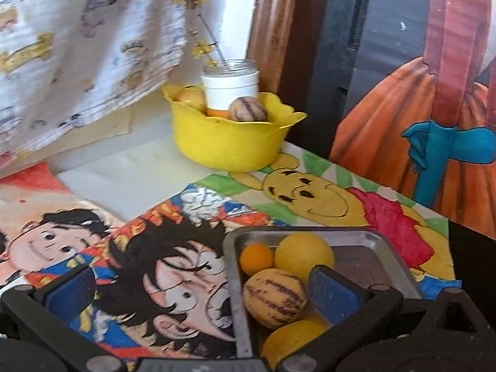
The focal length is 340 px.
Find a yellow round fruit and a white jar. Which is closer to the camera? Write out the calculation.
Yellow round fruit: at (300, 251), depth ~ 28.8 cm
White jar: at (229, 82), depth ~ 44.7 cm
Comparison: 28.8 < 44.7
Closer: yellow round fruit
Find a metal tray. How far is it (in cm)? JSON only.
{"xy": [365, 256], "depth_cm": 35.4}
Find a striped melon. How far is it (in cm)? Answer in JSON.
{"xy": [275, 295], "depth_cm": 24.5}
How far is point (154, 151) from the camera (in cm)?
53.5
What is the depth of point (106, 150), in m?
0.496
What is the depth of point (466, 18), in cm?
50.3
